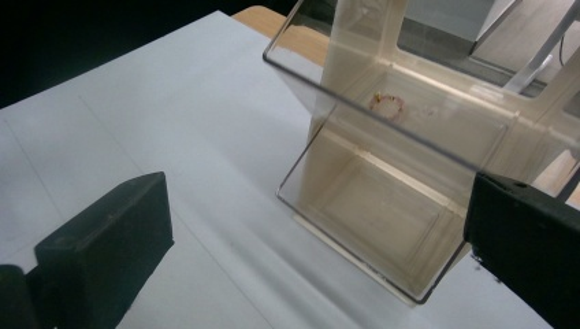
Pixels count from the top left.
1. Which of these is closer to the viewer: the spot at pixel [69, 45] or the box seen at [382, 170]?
It looks like the box seen at [382, 170] is nearer.
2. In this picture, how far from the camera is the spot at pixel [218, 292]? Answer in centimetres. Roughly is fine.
It's roughly 27 cm from the lens.
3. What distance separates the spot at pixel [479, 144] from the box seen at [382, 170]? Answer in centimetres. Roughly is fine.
About 14 cm, straight-line.
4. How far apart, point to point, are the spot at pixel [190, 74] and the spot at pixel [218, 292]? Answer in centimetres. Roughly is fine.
Roughly 33 cm.
